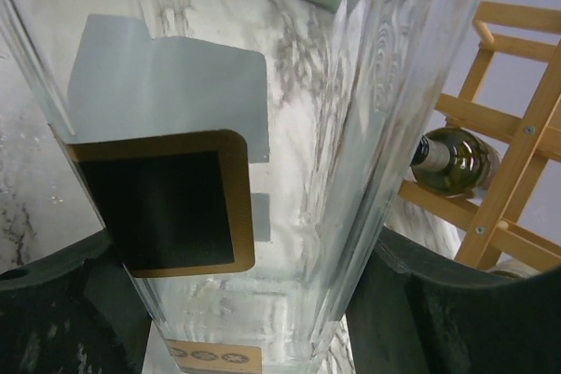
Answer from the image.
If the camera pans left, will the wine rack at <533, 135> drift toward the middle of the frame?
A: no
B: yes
A: no
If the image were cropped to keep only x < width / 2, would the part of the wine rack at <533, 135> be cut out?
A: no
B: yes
B: yes
